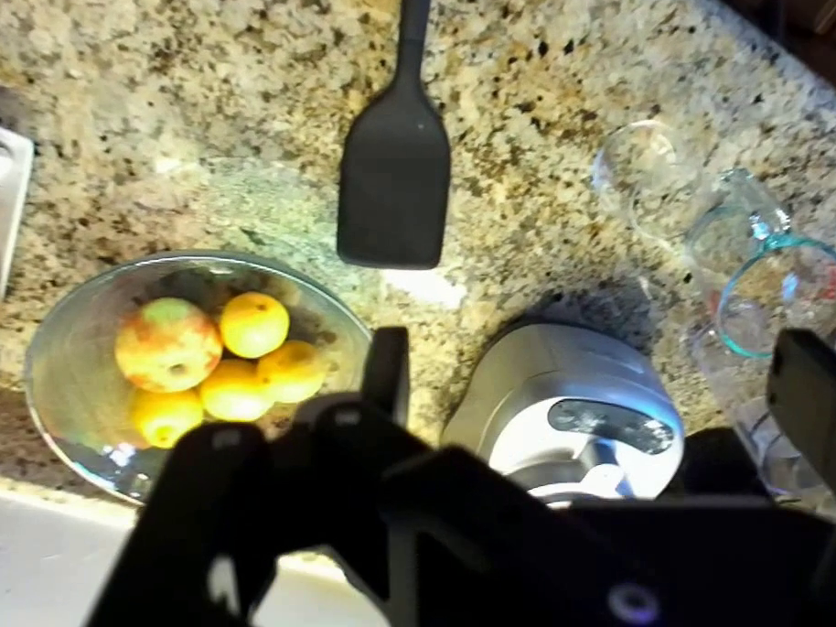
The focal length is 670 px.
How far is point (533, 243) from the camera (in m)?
0.641
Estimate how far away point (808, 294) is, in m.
0.672
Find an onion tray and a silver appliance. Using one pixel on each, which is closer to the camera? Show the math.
Onion tray: at (12, 187), depth ≈ 51.3 cm
Silver appliance: at (556, 361), depth ≈ 61.7 cm
Comparison: 51.3 < 61.7
Answer: onion tray
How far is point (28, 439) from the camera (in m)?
0.618
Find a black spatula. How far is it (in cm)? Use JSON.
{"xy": [394, 179], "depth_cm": 57.9}
